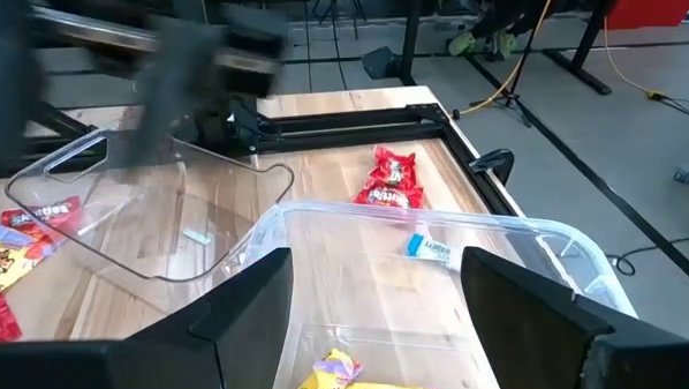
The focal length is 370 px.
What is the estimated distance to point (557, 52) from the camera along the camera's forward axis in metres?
3.12

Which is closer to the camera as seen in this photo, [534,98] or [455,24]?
[534,98]

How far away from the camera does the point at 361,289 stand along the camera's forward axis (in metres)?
0.41

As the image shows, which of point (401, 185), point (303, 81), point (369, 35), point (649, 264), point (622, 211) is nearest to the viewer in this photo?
point (401, 185)

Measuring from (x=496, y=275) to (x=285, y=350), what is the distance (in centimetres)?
32.0

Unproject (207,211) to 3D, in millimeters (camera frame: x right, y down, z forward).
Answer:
(-180, 23, 493)

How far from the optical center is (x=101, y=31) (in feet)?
0.61

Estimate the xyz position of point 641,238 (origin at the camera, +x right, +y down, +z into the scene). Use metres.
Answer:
(1.332, 0.197, 1.646)

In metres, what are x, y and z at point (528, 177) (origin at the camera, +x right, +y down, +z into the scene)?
(0.968, -0.091, 1.951)

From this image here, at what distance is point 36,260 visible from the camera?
1.391 feet

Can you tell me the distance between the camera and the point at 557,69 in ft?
9.63

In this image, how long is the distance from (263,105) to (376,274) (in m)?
0.41

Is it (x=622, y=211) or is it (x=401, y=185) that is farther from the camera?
(x=622, y=211)

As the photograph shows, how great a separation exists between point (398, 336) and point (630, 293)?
59.92 inches

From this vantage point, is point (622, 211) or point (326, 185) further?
point (622, 211)

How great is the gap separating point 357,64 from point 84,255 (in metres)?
2.74

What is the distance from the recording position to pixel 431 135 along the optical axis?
63.2cm

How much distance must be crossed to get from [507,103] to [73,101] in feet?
9.33

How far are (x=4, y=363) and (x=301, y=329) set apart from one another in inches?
14.29

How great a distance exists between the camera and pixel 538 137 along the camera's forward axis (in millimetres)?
2219

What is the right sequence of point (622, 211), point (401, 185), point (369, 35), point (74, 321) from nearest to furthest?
1. point (74, 321)
2. point (401, 185)
3. point (622, 211)
4. point (369, 35)

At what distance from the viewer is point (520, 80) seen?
9.102ft

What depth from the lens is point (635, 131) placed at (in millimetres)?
2308
